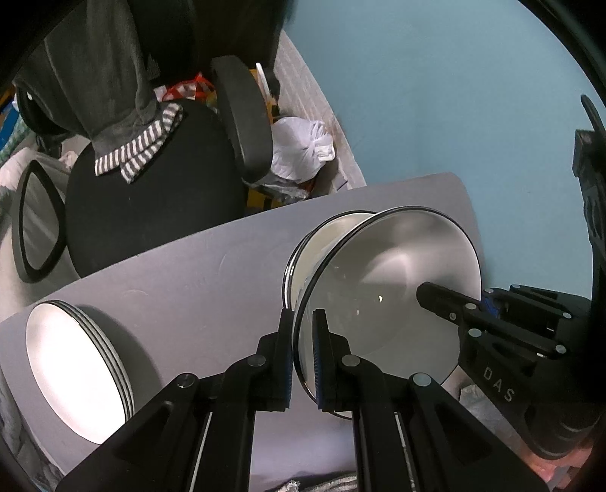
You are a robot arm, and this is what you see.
Point (368, 197) — depth (mm)?
approximately 242 millimeters

From where this photo was taken, how far away is point (453, 258) (mm)?
approximately 124 millimeters

Need depth of point (240, 310) from the camera. [mm]
approximately 208 millimeters

depth check: point (251, 299) vs point (157, 241), which is farther
point (157, 241)

Can you estimate how far point (472, 141) is from point (368, 197) (mm)?
approximately 205 millimeters

Depth to point (305, 74), please. [mm]
approximately 575 millimeters

